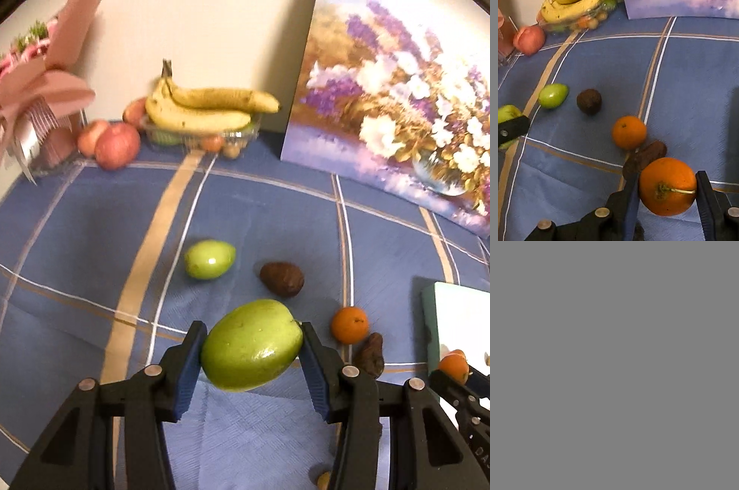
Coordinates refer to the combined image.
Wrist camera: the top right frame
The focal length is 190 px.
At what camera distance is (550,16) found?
1.295 feet

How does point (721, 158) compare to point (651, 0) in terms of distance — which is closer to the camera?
point (721, 158)

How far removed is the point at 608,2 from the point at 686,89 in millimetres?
293

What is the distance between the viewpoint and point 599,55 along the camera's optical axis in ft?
1.093

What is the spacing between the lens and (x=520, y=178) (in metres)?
0.272

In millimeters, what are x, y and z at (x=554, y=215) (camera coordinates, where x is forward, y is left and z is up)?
(221, 90, -120)

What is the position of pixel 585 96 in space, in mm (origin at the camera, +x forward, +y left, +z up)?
(260, 46, 32)

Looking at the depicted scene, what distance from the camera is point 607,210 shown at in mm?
79

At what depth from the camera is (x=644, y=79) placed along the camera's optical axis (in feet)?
0.870

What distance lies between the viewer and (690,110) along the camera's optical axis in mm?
218

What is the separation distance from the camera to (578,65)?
1.120 ft

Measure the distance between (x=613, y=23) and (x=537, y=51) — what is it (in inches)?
8.36

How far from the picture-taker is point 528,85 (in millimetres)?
384

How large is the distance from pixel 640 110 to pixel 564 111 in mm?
127

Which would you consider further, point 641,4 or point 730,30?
point 641,4

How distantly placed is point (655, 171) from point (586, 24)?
1.297 ft

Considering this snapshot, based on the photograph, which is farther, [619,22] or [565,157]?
[619,22]
